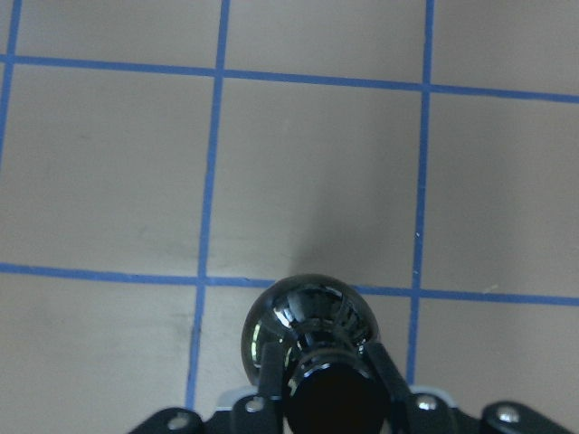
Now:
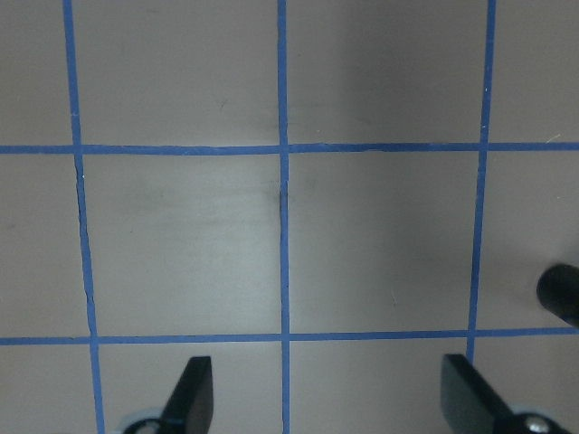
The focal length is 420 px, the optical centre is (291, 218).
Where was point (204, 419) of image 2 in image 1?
on the gripper
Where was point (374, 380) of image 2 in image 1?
out of view
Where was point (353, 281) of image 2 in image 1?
out of view
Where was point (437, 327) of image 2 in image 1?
out of view
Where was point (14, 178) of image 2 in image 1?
out of view
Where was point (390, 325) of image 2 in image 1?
out of view
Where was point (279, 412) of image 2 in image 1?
out of view
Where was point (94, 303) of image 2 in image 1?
out of view
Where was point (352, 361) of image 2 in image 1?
out of view
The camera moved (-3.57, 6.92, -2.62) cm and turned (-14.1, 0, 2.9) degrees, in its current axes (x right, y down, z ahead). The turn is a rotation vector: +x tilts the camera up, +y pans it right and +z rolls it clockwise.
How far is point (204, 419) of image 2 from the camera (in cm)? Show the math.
In image 1: it moves with the camera, so can't triangulate
Estimated depth ≈ 13.3 cm
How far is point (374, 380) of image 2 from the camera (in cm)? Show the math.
In image 1: out of view, so can't triangulate
Estimated depth ≈ 54.8 cm
